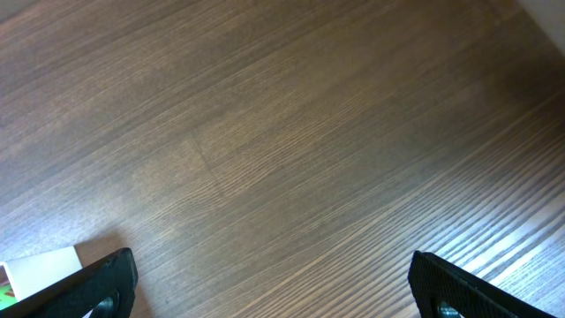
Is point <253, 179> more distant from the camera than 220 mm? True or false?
true
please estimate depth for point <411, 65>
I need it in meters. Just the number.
0.392
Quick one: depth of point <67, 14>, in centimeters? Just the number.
40.4
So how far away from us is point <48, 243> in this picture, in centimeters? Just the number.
35.7
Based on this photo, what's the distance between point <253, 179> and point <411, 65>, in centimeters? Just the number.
26.6
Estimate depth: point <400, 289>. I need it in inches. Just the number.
13.7
